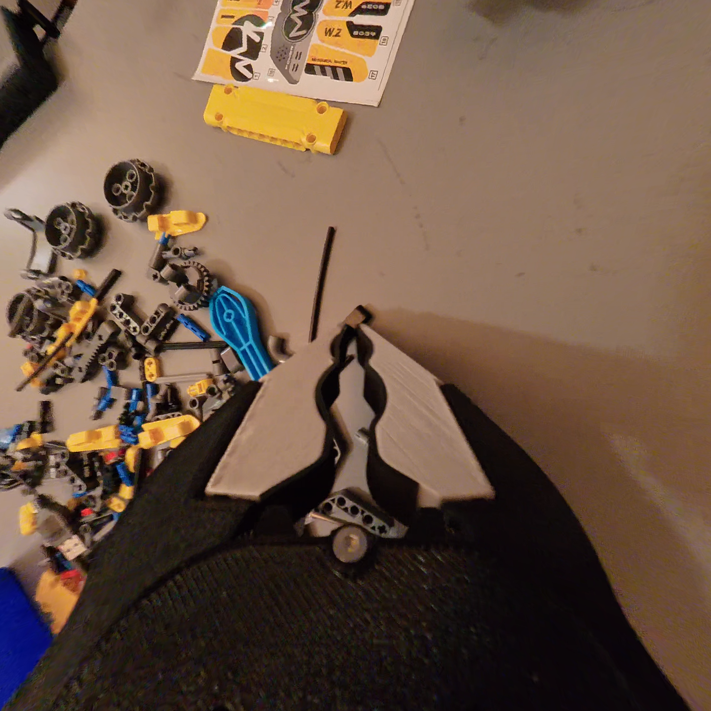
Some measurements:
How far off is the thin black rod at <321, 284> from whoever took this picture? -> Roughly 16.8cm.
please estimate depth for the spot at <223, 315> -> Roughly 17.3cm.
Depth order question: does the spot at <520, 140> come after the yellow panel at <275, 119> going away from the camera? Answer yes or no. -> No.
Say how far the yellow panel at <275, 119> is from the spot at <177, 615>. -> Roughly 21.4cm.
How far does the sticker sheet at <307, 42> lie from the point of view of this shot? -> Roughly 17.3cm.
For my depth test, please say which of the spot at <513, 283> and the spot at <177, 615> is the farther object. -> The spot at <513, 283>.
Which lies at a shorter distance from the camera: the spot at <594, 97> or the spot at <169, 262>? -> The spot at <594, 97>.
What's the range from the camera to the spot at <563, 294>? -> Roughly 13.7cm.
